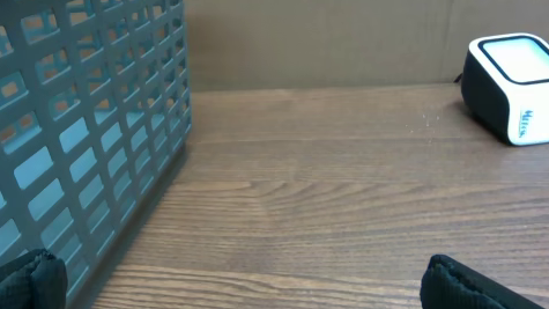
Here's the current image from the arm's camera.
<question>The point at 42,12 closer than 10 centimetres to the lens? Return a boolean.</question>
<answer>False</answer>
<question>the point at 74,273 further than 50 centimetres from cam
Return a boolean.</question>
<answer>False</answer>
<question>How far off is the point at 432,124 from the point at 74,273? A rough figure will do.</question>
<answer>Approximately 43 centimetres</answer>
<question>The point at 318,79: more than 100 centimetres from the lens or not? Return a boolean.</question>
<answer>False</answer>
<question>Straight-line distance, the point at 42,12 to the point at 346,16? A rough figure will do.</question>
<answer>Approximately 46 centimetres</answer>
